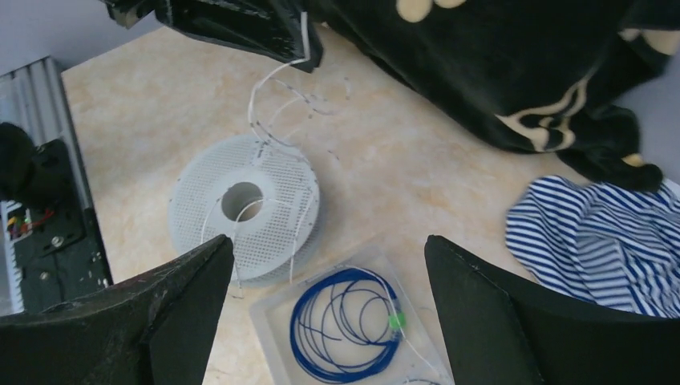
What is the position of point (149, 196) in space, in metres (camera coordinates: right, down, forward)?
(-0.295, 0.003, 0.532)

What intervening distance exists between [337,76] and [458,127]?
0.218 meters

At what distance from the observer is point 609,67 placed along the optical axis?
0.412m

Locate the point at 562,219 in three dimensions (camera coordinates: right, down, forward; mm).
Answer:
(274, 30, 423)

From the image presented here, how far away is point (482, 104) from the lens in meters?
0.437

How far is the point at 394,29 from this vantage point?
452mm

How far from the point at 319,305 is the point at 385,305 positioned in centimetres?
8.4

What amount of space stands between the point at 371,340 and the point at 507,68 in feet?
1.162

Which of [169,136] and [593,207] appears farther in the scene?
[169,136]

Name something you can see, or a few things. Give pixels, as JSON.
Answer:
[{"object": "thin whitish cable", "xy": [251, 105]}]

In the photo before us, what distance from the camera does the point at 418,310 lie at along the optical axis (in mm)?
434

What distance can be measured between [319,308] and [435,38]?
36.8cm

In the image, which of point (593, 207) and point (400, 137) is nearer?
point (593, 207)

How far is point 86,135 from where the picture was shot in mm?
589

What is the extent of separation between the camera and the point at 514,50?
0.374 meters

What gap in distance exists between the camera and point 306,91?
0.580 metres

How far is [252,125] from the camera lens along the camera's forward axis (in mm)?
563

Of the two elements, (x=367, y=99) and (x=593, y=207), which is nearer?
(x=593, y=207)
